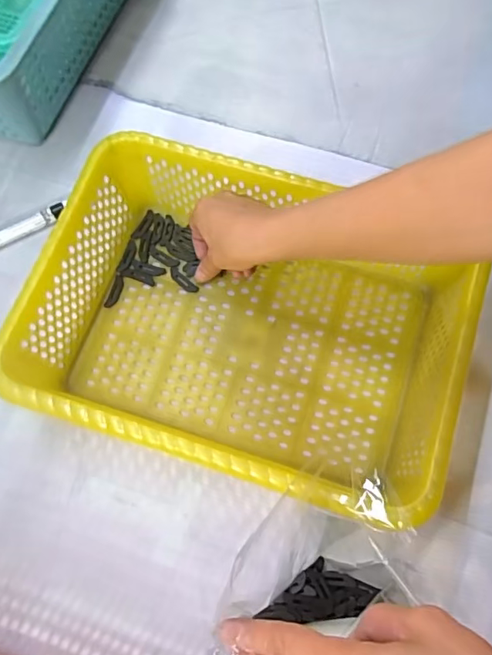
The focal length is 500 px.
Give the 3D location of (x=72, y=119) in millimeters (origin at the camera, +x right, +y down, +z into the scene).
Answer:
(-192, -229, 581)

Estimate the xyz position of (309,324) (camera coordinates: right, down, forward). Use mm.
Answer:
(62, -2, 483)

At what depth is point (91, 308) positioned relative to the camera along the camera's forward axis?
496 mm

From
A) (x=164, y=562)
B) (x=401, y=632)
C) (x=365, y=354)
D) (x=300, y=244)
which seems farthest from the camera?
(x=365, y=354)

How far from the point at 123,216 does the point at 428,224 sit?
0.307 meters

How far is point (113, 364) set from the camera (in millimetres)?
480

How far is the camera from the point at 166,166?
47.6 cm

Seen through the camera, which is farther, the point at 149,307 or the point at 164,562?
the point at 149,307

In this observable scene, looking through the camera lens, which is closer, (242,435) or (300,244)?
(300,244)

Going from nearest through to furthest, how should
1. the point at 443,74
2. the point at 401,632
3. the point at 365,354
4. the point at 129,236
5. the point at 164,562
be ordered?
1. the point at 401,632
2. the point at 164,562
3. the point at 365,354
4. the point at 129,236
5. the point at 443,74

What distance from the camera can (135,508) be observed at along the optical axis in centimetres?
43.6

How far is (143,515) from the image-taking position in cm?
43.4

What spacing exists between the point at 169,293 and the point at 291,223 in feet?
0.569

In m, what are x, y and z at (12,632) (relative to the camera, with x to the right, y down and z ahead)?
(-0.192, 0.252, 0.407)

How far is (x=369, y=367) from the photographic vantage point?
1.518 ft

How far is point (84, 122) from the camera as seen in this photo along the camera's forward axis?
0.582 m

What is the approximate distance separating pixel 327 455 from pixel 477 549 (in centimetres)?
14.6

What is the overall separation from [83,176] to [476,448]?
1.375 ft

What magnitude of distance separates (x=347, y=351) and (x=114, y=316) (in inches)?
9.02

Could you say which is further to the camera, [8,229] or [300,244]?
[8,229]

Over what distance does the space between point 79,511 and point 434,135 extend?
52.9 centimetres

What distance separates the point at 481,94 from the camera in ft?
1.902

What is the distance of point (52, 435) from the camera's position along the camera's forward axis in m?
0.463
